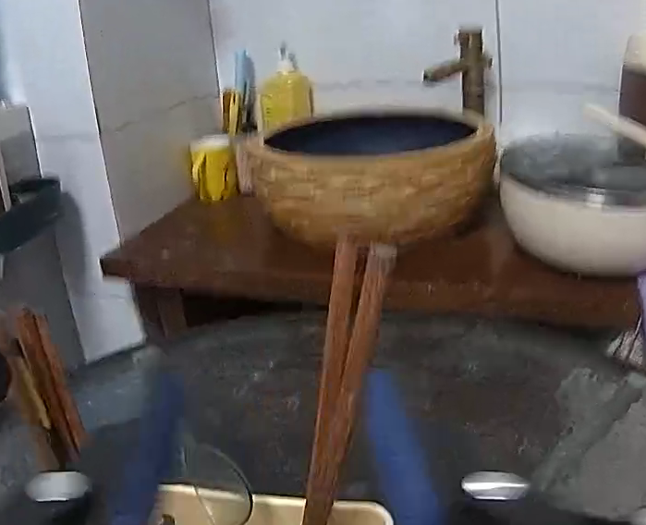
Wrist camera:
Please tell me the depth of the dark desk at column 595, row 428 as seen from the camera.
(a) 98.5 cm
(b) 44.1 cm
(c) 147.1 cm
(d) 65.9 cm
(b) 44.1 cm

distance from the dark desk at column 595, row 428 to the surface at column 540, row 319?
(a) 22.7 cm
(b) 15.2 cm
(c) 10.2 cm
(a) 22.7 cm

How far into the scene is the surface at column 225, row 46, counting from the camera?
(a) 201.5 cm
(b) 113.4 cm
(b) 113.4 cm

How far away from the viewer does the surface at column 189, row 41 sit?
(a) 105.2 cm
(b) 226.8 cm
(a) 105.2 cm

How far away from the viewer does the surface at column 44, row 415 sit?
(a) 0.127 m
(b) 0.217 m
(b) 0.217 m

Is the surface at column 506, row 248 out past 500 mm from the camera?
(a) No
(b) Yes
(b) Yes

